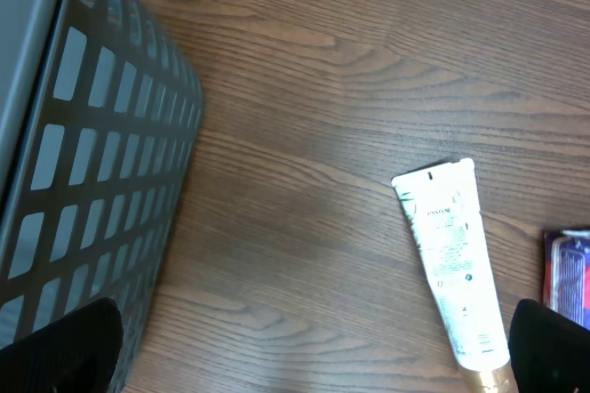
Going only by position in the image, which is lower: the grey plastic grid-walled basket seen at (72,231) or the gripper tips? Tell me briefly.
In the image, the gripper tips appear lower than the grey plastic grid-walled basket seen at (72,231).
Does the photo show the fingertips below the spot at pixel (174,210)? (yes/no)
Yes.
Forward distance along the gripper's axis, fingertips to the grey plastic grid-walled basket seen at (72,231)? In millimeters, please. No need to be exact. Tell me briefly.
About 77 millimeters, forward only.
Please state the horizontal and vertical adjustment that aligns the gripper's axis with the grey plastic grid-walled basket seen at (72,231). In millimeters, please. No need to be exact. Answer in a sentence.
It's 112 millimeters left and 23 millimeters down in the gripper's frame.
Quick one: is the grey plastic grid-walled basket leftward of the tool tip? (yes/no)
Yes.
